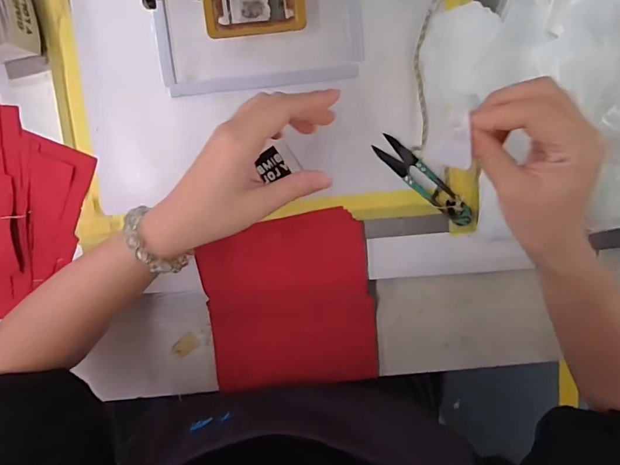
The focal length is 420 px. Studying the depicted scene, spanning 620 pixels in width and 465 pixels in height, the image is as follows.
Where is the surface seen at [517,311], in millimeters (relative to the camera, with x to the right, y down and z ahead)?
(205, 78, 419)

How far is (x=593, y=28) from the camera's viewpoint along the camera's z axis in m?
0.336

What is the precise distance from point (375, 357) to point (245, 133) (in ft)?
0.854

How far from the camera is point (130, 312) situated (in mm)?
405

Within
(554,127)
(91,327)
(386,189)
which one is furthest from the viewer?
(386,189)

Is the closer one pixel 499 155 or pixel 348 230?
pixel 499 155

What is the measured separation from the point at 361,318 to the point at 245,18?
28.6cm

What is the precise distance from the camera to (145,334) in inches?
16.39

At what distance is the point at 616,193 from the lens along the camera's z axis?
0.351m

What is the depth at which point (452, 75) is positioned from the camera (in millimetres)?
361

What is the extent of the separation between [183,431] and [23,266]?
20.9cm

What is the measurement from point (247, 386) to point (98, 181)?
23.9 centimetres

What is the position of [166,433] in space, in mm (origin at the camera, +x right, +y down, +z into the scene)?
(-114, 160, 337)

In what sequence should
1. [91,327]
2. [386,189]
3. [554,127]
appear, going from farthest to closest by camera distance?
1. [386,189]
2. [91,327]
3. [554,127]

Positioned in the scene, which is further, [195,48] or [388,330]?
[388,330]

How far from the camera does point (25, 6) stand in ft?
1.130

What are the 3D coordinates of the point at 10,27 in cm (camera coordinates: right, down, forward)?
(-23.2, -16.0, 33.0)

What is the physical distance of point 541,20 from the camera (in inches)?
13.71

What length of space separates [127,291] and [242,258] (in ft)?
0.326

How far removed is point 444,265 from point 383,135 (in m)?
0.136

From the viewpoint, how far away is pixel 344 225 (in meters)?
0.384

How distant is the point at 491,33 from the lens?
13.96 inches

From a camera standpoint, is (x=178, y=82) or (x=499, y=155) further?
(x=178, y=82)
